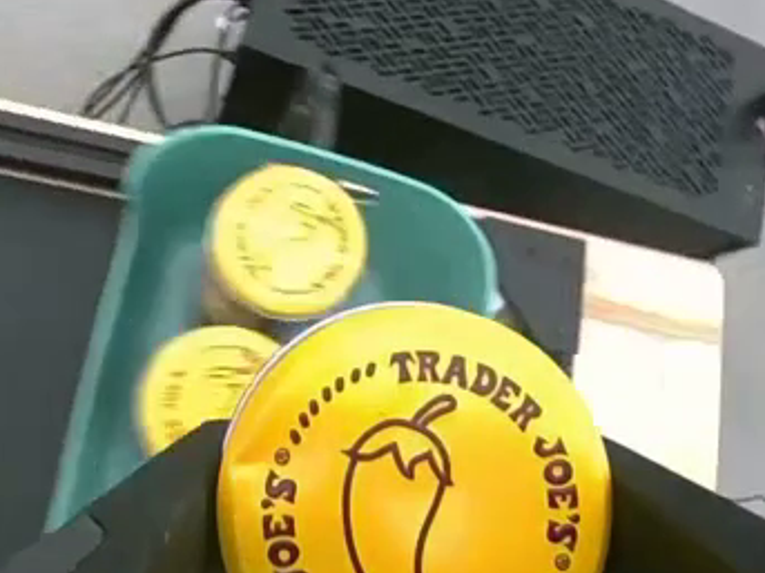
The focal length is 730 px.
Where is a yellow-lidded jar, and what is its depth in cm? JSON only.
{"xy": [206, 362], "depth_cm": 21.8}
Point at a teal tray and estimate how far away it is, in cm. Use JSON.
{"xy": [429, 250], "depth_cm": 31.0}
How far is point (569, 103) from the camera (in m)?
0.736
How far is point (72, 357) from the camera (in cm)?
31.1
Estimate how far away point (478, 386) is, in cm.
8.5
